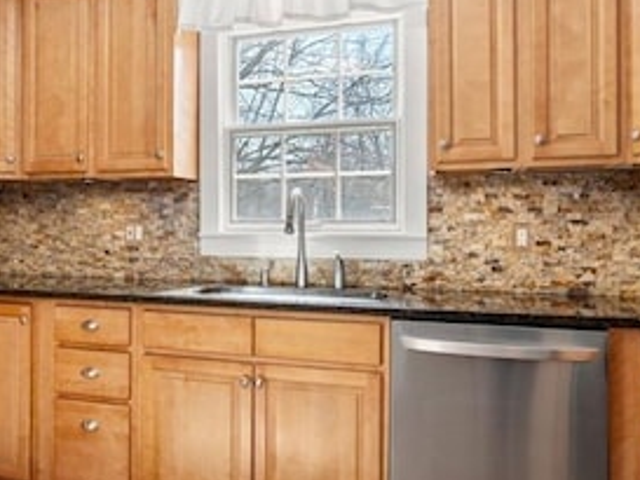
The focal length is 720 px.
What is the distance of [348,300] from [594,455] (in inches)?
37.0

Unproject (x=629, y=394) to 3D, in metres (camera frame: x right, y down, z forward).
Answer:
(0.95, 0.48, 2.54)

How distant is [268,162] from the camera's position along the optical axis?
11.4 feet

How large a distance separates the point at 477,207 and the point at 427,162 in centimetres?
30

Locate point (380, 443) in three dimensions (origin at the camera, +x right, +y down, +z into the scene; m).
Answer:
(0.20, 0.73, 2.72)

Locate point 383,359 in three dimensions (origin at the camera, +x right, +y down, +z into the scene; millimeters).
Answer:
(209, 426, 2702)

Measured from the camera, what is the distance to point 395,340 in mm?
2670

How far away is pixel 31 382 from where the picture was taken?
3.02 metres

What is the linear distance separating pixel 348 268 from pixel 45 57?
5.79 feet

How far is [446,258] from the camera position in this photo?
10.6 feet

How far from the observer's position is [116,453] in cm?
296

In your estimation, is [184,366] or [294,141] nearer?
[184,366]

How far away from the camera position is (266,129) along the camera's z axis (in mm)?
3461

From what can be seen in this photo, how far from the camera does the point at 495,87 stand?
9.45 ft

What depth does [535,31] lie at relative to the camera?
2.84m

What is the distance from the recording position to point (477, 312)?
2584 millimetres

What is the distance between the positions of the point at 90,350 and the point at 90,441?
389 mm

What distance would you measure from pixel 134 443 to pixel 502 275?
1.68 m

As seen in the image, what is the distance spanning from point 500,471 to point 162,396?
4.16ft

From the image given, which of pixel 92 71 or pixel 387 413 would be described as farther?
pixel 92 71

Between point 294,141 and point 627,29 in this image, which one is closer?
point 627,29
